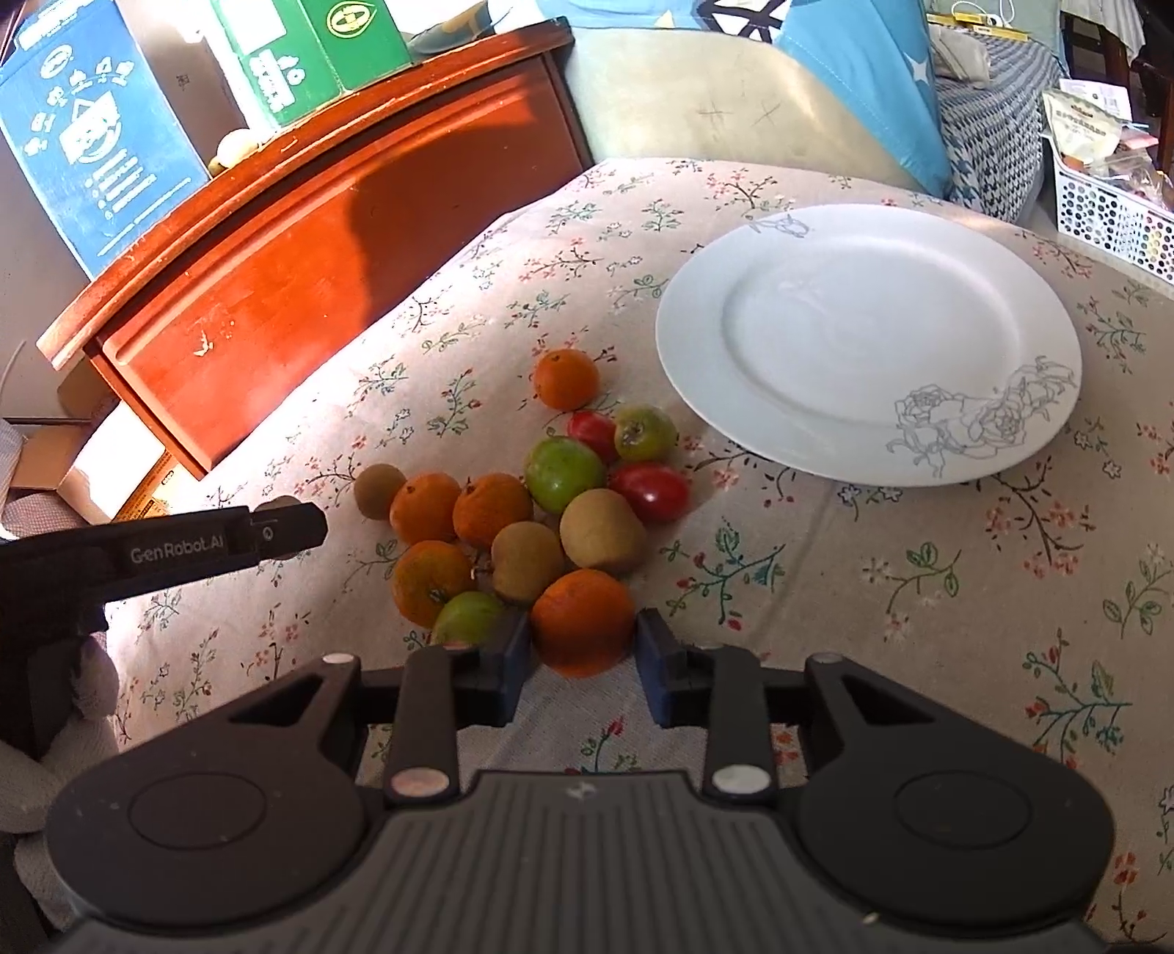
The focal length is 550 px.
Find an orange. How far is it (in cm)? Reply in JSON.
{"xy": [585, 617], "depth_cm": 15.2}
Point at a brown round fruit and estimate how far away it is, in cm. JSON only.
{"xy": [376, 485], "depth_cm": 23.6}
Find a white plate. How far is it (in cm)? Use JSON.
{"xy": [878, 346], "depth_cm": 21.1}
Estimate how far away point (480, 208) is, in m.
0.419
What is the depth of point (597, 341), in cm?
28.0
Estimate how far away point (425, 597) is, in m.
0.180
